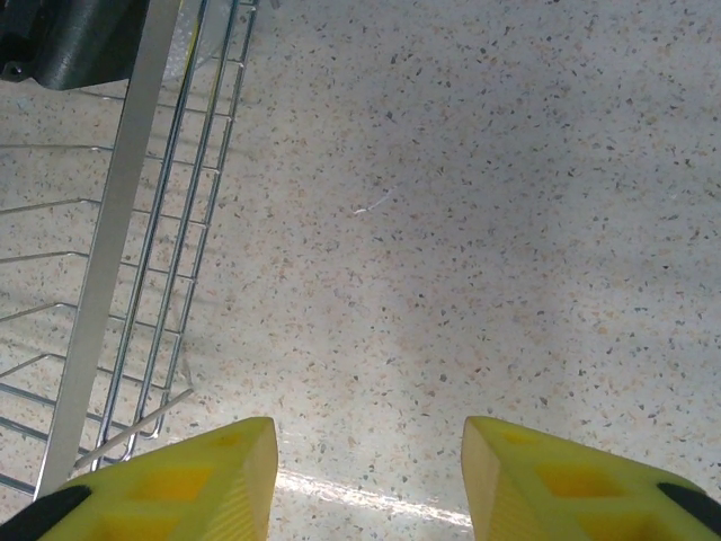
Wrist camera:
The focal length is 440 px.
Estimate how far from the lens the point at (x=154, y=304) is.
Approx. 10.5 in
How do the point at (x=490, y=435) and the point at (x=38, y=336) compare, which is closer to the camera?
The point at (x=490, y=435)
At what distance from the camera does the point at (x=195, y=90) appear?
Approx. 10.6 in
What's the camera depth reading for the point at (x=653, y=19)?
Approx. 8.5 in
